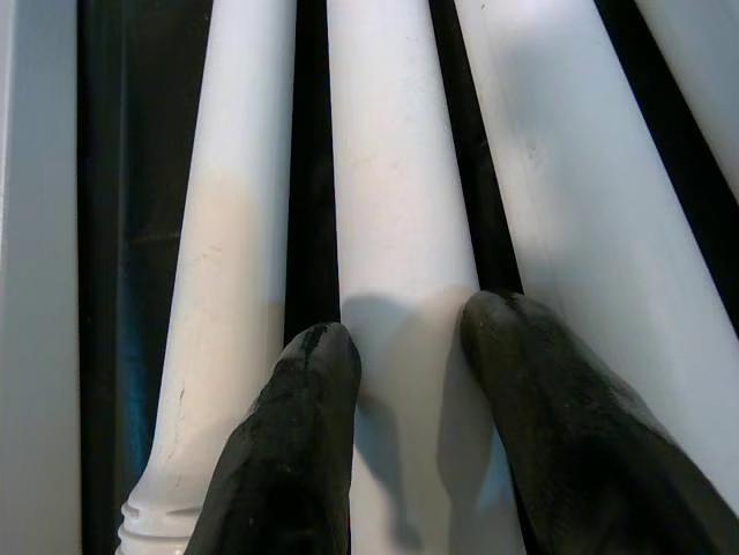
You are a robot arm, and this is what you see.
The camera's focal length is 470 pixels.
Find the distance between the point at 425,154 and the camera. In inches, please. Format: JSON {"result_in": 4.8}
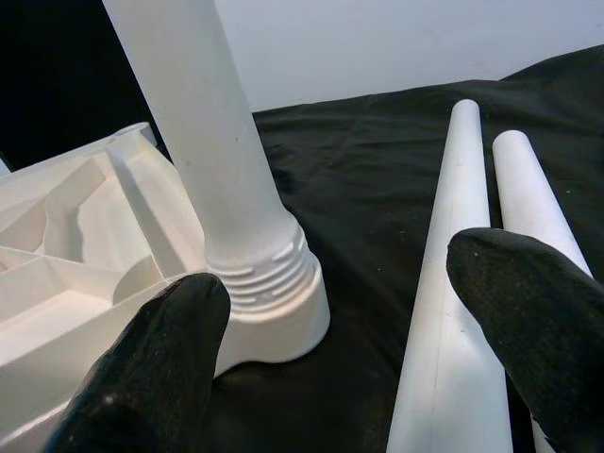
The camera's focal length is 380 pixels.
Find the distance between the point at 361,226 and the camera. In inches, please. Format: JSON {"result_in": 11.5}
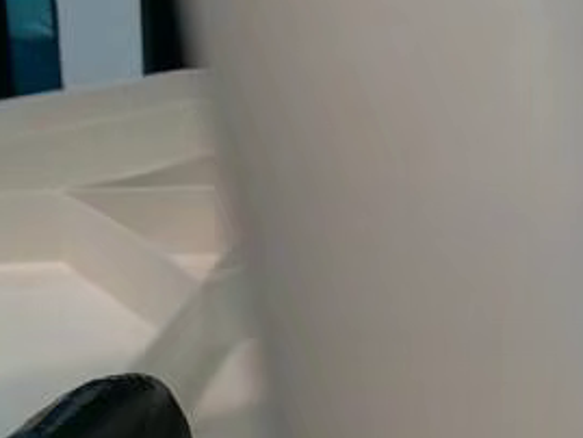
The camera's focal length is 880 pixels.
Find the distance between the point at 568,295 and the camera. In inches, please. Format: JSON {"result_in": 3.4}
